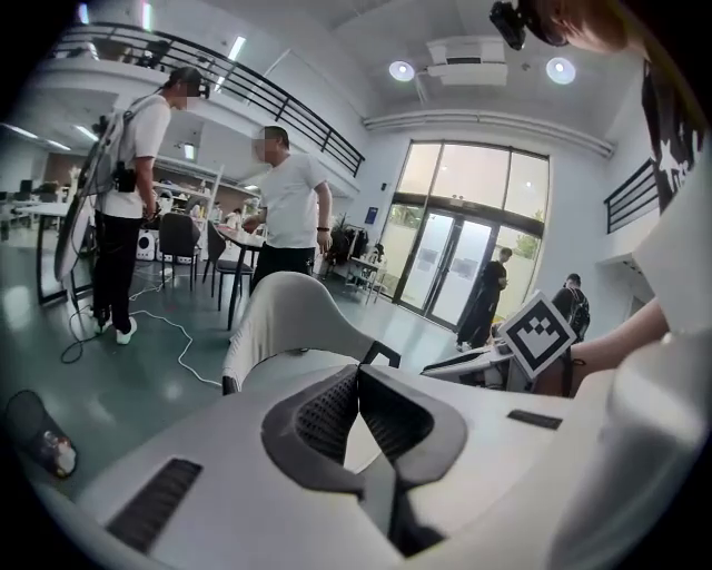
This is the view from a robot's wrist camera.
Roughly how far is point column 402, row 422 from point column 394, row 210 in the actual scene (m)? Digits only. 4.39
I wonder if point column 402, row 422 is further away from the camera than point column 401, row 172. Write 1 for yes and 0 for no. 0
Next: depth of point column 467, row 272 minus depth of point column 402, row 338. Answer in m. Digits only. 0.81
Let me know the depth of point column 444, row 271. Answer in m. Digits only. 3.32
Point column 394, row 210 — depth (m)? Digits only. 3.92
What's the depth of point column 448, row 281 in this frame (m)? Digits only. 3.26
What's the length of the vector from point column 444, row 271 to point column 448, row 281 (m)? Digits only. 0.23
